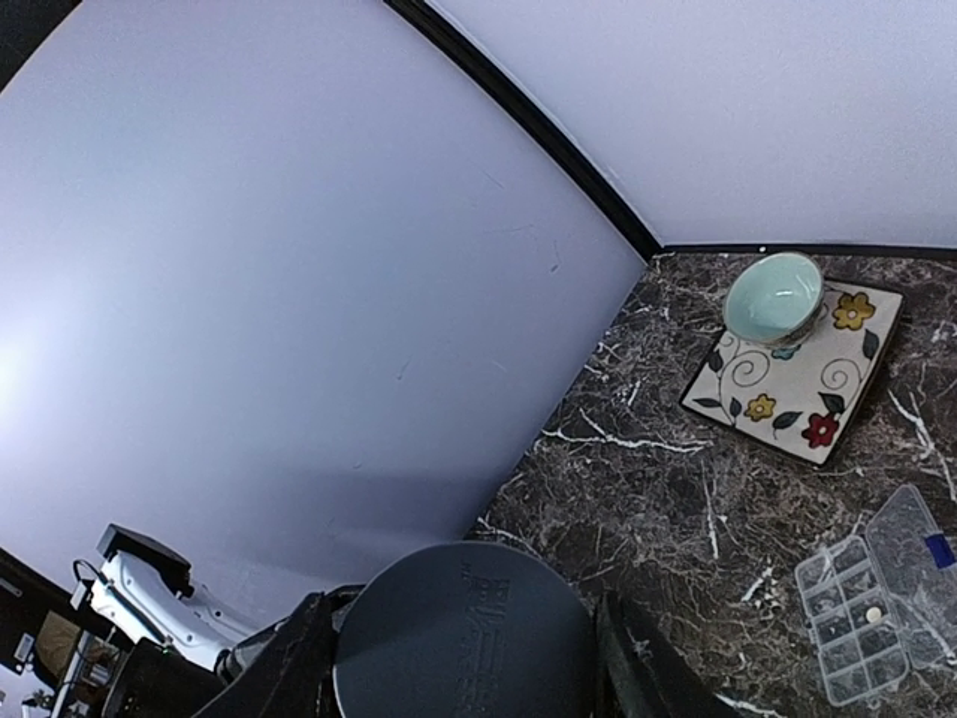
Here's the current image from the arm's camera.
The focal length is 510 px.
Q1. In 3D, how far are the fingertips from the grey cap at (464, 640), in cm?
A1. 1.1 cm

